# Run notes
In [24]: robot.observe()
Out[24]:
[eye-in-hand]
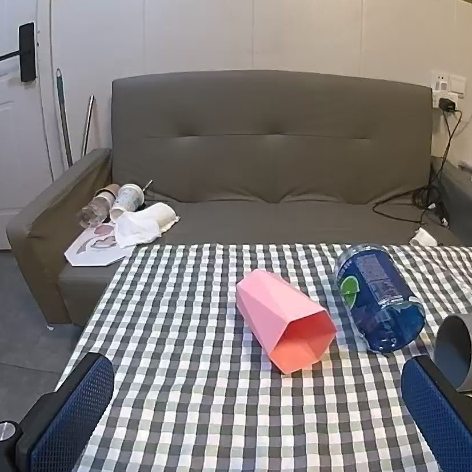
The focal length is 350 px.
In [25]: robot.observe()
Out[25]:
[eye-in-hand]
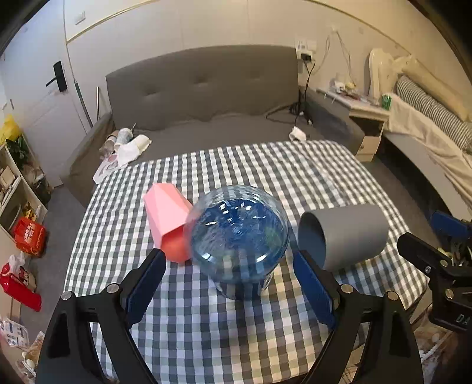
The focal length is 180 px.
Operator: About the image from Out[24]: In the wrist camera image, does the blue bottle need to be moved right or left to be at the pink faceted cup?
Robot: left
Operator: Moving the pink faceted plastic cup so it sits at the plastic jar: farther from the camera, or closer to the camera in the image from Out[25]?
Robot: closer
